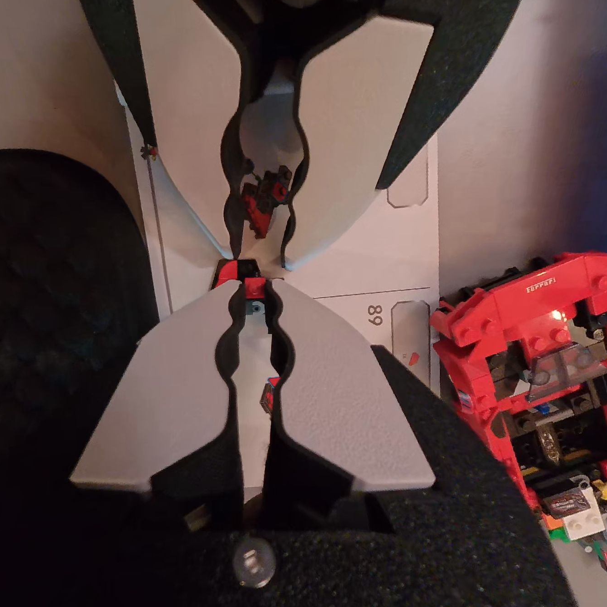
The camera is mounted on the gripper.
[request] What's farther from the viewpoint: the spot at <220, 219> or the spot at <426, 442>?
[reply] The spot at <220, 219>.
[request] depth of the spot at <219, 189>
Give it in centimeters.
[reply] About 11.7 cm.
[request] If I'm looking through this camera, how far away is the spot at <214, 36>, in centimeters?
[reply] About 8.5 cm.
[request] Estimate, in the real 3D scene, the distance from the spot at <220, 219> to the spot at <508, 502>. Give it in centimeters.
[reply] About 10.8 cm.
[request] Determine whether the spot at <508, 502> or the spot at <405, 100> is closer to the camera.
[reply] The spot at <508, 502>.
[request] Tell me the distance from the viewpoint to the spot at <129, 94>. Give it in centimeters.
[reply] About 9.6 cm.
